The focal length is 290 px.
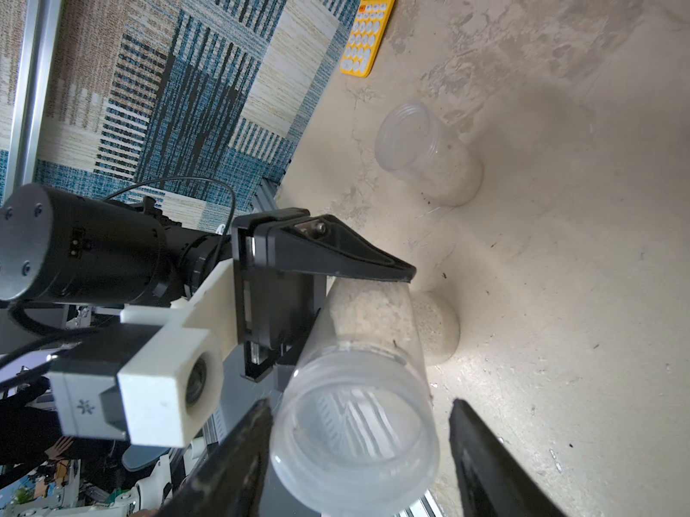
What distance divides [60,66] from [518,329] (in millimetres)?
732

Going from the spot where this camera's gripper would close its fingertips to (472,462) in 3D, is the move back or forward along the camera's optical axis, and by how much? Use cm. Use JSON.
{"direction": "back", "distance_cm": 1.8}

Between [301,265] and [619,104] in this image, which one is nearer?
[301,265]

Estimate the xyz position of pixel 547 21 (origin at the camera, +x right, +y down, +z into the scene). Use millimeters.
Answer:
(218, -237, 298)

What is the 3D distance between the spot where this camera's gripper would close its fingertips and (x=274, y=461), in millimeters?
31

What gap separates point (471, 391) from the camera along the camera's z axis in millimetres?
314

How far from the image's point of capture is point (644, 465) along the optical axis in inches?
8.39

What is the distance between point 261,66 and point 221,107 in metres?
0.114

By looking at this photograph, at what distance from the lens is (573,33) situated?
27.9cm

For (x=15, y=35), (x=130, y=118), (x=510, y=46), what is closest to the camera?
(x=510, y=46)

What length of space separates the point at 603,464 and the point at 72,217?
399 mm

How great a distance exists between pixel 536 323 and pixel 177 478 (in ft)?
3.370

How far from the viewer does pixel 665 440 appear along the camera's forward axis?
0.677ft

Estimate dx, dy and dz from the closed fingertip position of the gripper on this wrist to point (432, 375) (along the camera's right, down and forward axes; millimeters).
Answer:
(101, 83, 254)

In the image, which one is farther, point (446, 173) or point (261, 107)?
point (261, 107)

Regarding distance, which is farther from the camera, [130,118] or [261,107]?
[261,107]

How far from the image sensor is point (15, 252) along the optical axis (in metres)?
0.147

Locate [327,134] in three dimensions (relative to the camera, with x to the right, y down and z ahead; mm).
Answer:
(-31, -225, 566)

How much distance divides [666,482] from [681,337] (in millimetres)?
100

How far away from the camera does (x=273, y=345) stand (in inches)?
6.97

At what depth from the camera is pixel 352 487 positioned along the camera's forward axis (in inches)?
3.69

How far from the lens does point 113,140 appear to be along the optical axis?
0.566 m

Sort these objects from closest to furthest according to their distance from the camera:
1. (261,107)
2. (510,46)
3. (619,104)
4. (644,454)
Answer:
1. (644,454)
2. (619,104)
3. (510,46)
4. (261,107)

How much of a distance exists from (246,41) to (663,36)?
0.595m

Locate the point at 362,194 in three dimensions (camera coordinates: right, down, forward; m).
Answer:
(0.030, -0.099, 0.477)

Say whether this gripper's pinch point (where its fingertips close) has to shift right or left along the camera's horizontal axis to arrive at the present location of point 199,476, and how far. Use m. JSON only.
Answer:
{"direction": "left", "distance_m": 0.038}

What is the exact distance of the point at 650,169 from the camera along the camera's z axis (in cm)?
22.7
